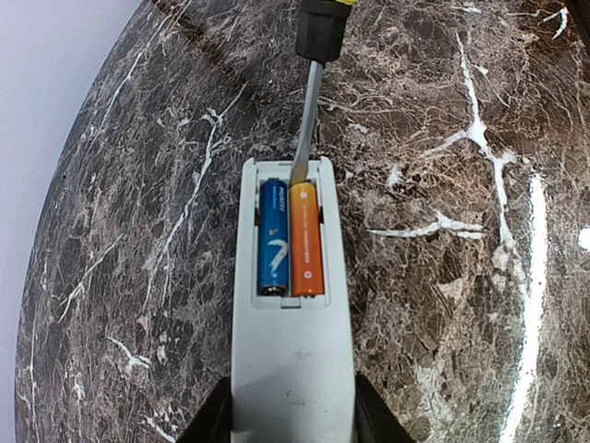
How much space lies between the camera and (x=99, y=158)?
1.206 feet

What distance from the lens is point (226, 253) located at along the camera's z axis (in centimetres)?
23.3

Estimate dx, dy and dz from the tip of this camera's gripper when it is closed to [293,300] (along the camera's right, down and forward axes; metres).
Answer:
(-0.001, -0.030, 0.004)

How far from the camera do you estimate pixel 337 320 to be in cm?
8.9

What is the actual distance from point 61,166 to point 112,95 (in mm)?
148

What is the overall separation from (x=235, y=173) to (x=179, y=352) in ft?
0.49

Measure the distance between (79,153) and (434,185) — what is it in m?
0.47

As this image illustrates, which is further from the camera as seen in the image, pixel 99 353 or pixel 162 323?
pixel 99 353

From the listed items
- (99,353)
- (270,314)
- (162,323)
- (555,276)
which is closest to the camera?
(270,314)

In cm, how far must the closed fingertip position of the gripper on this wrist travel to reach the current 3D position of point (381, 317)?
9.8

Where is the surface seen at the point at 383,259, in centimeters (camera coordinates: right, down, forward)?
(5.8, 2.2, 18.5)

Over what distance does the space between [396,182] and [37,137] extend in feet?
1.90

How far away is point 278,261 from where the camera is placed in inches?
3.98

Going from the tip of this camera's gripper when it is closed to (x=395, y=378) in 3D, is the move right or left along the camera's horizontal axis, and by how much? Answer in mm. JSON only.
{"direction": "right", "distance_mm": 60}

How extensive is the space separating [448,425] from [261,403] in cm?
13.4

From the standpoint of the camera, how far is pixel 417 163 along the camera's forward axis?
191 mm

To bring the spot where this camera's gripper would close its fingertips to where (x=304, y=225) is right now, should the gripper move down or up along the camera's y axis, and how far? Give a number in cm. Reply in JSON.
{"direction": "up", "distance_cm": 5.3}

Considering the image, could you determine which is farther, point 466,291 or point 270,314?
point 466,291

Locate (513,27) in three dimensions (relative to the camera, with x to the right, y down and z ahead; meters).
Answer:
(0.190, -0.163, 0.181)

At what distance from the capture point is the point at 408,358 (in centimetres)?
16.1

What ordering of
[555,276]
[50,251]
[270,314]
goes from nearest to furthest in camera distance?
[270,314]
[555,276]
[50,251]

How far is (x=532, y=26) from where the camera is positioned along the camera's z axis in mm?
174

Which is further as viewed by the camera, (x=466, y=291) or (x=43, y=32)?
(x=43, y=32)

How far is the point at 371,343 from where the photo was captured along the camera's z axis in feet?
0.57

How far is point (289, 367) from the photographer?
0.268 ft

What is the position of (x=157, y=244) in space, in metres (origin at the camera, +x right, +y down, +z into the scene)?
(-0.118, 0.019, 0.269)

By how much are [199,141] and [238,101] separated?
52 millimetres
